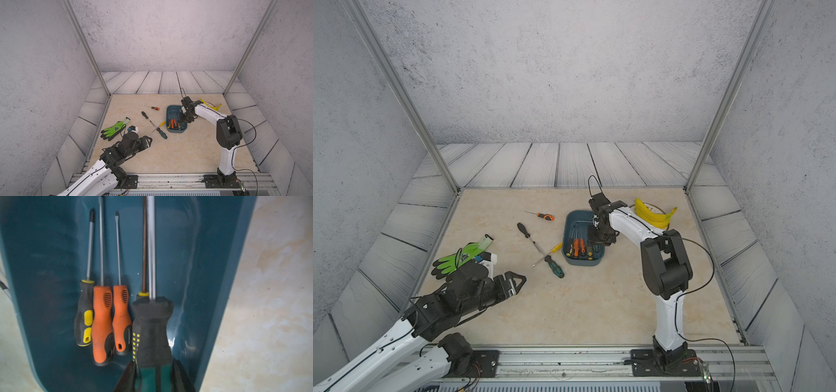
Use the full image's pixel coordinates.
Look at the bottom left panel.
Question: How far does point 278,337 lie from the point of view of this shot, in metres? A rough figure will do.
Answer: approximately 0.12 m

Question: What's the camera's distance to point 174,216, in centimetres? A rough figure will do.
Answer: approximately 11 cm

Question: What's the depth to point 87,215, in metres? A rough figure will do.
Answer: approximately 0.13 m

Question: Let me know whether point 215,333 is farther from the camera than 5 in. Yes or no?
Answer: no

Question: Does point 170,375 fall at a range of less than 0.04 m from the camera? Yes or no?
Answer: no

